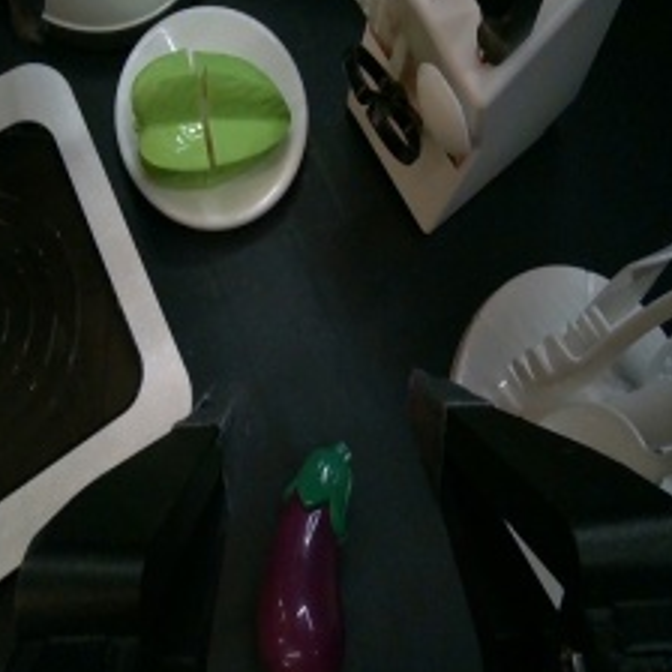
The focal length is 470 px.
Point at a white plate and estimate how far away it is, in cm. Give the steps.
Position in the image: (250, 193)
Endpoints: (126, 160), (298, 75)
Apparent size = sqrt((298 - 126)^2 + (160 - 75)^2) = 192 px
Real size: about 9.2 cm
Distance from the camera = focal length * real size / apparent size = 470 * 9.2 / 192 = 22.5 cm
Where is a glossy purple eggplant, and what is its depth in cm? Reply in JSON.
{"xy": [301, 631], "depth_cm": 17.2}
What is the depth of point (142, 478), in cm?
9.0
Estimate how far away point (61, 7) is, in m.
0.24
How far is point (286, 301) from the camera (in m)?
0.22
